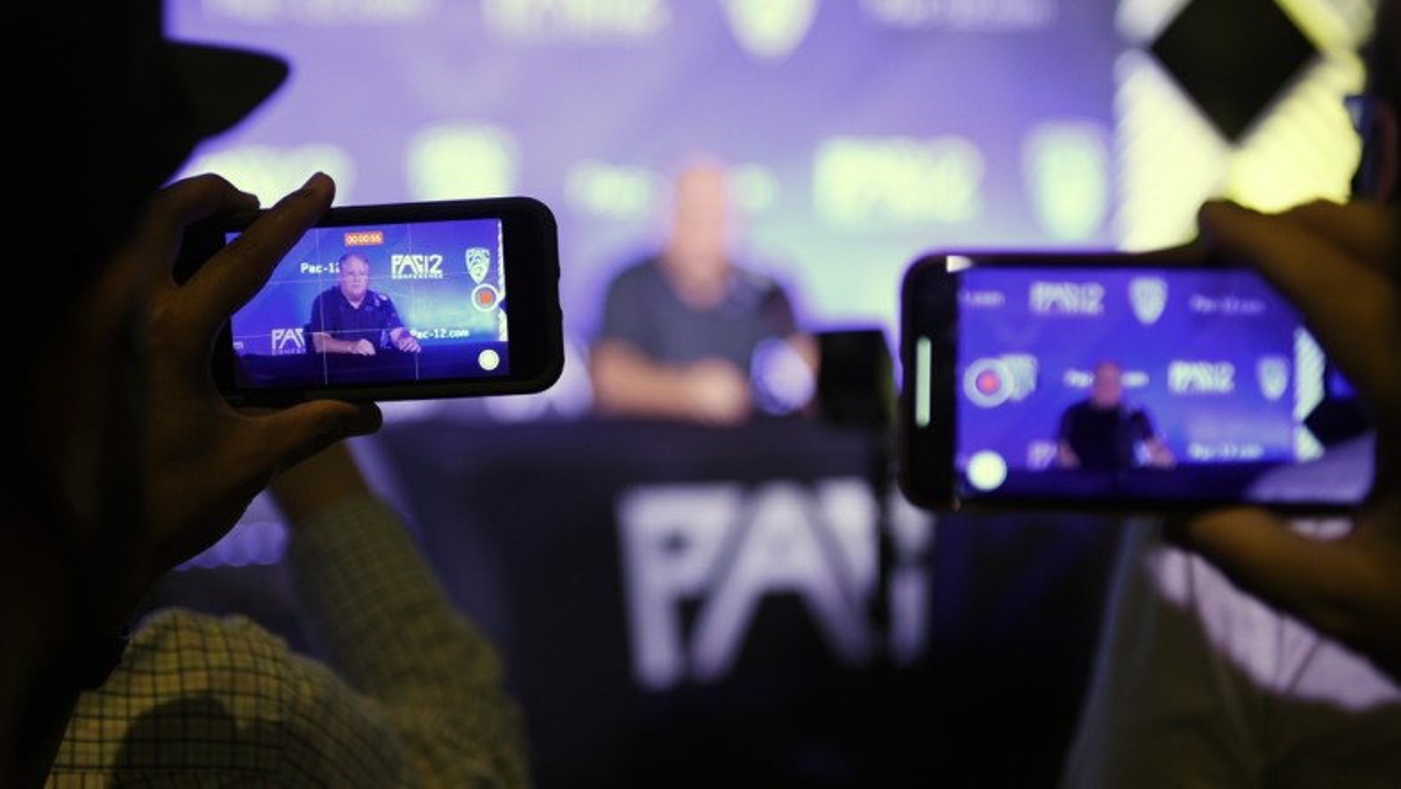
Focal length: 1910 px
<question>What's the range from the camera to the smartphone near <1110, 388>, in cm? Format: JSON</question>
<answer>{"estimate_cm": 53.7}</answer>
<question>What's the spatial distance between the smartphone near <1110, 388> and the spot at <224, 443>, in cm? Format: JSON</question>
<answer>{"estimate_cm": 24.2}</answer>
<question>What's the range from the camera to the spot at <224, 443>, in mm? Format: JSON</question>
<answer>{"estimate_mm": 467}</answer>
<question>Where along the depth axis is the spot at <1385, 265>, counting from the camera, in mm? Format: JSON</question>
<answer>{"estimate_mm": 426}</answer>
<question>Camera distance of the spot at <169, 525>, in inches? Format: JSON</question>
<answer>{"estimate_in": 17.9}</answer>
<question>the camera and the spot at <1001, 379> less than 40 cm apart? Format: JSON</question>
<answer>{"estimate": false}</answer>
